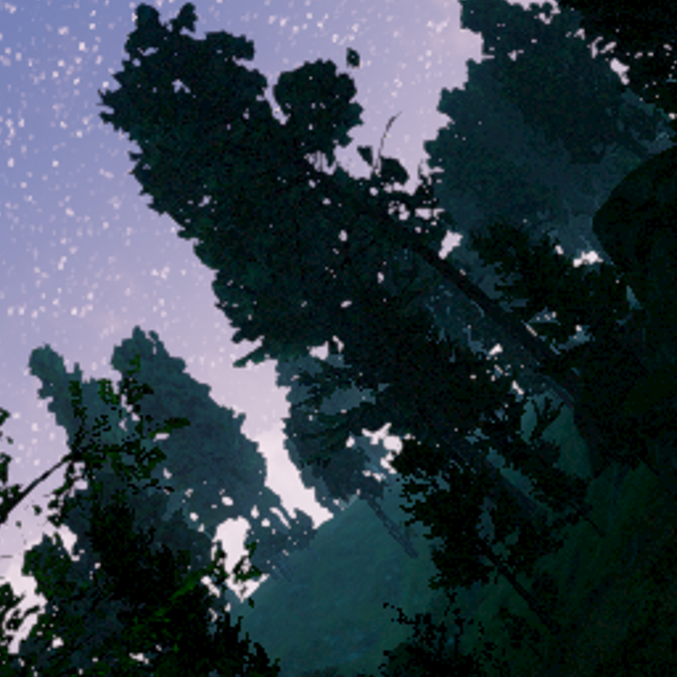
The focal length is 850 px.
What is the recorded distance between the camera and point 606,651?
31.8 meters

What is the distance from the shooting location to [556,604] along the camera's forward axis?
58.9 meters

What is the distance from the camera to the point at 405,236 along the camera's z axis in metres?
66.2

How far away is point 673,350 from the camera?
3392 cm

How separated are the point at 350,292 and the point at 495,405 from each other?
18675mm

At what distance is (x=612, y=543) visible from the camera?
42183 millimetres

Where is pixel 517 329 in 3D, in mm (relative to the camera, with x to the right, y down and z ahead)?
(14848, -1004, 71639)

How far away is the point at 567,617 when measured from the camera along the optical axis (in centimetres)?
4587

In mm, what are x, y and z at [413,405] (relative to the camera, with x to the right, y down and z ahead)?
(6216, 5432, 71999)

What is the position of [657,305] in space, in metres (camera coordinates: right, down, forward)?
(13.18, -1.49, 35.64)

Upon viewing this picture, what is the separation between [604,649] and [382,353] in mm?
41499

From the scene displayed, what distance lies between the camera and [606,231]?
41019 mm

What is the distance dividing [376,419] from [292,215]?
64.8ft

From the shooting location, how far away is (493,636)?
218ft

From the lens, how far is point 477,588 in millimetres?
77974

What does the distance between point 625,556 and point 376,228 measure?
34106 mm
